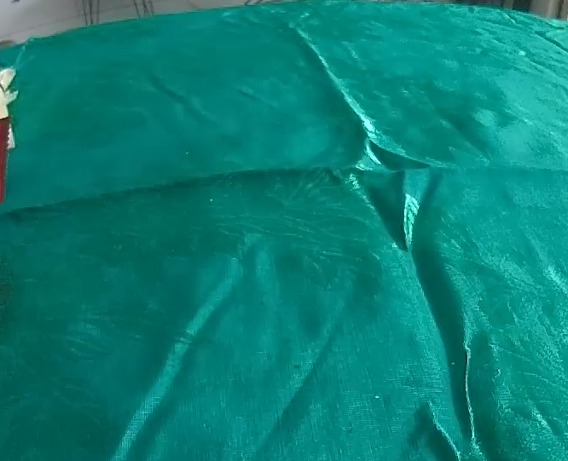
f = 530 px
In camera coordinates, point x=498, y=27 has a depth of 45 cm.
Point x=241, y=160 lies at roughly 23 cm from the camera.
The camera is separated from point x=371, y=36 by 39 cm.
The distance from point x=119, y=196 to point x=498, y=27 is 40 cm.
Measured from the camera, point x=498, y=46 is 39 cm away.
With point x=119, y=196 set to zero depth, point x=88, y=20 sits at 222 cm.
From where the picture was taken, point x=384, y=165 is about 23 cm away.
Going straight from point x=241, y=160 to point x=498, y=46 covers 28 cm.
